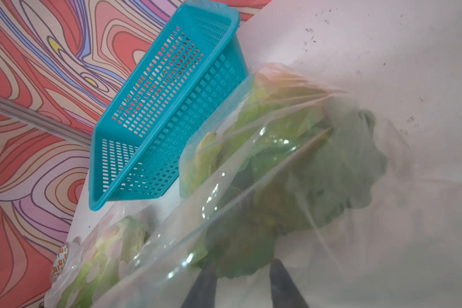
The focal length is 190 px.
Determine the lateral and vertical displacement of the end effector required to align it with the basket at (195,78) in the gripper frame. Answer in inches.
left 2.5 inches, up 2.6 inches

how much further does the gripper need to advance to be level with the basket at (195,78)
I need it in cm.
roughly 20.8 centimetres

